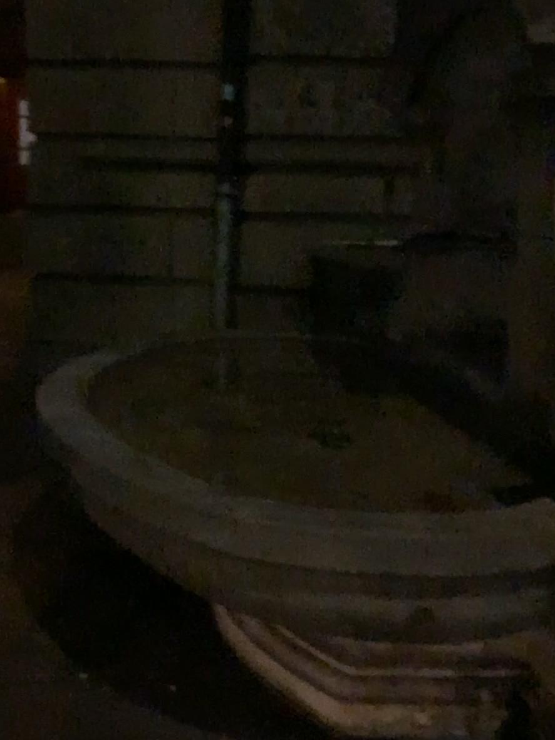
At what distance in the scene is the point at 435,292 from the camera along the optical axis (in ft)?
13.4

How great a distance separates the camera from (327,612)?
2268mm

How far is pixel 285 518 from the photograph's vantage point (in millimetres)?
2153

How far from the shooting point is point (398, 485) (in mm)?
4254

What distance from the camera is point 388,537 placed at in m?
2.09

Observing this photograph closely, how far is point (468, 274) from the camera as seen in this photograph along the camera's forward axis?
3.67 metres

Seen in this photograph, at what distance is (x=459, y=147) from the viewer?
3.83 meters

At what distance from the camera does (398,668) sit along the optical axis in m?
2.89

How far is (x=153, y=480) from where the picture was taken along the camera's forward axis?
239 centimetres
